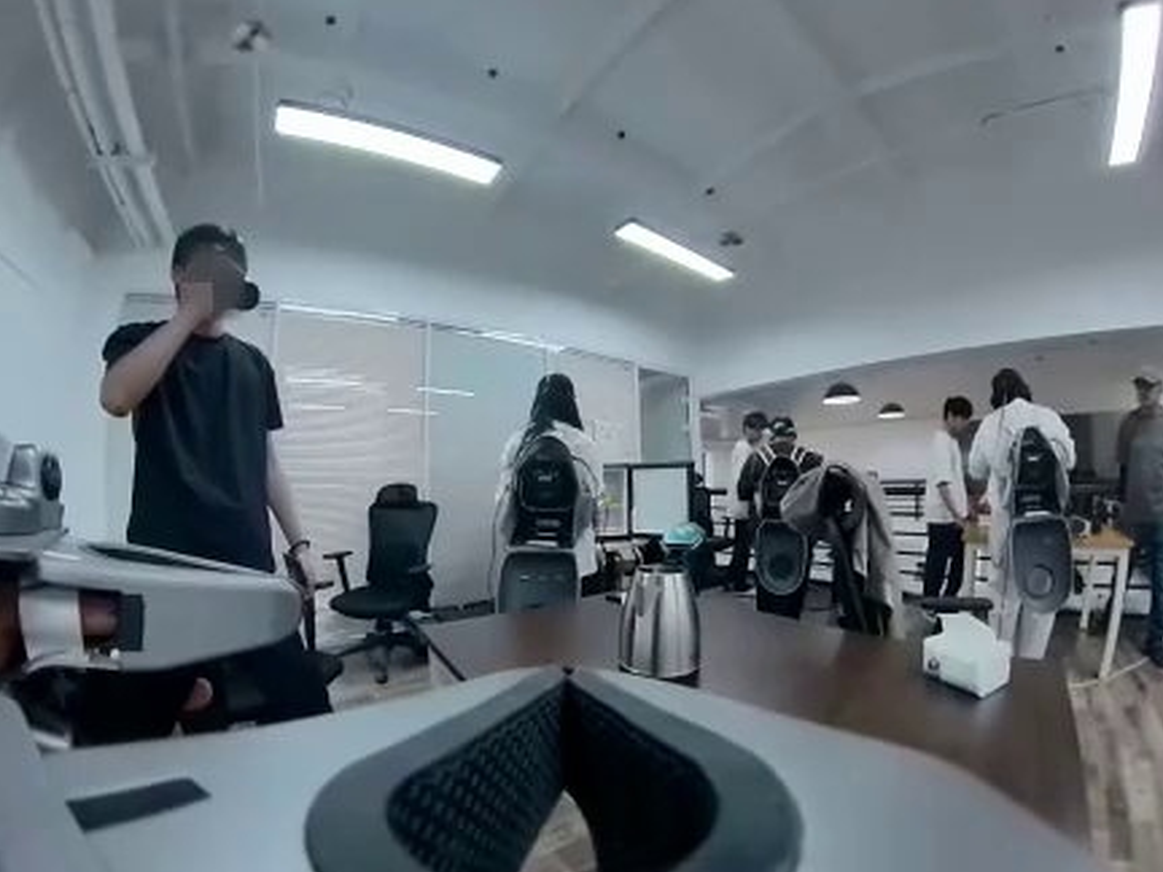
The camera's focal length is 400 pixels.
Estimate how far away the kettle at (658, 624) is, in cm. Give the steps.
Physical span ≈ 14.1 cm
Edges: (620, 624), (698, 624)
Span in pixels = 698 - 620 = 78 px
Distance = focal length × physical span / span in pixels = 400 × 14.1 / 78 = 72.3 cm
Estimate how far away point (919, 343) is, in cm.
290.9
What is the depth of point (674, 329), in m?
4.602
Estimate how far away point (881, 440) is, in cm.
468.1
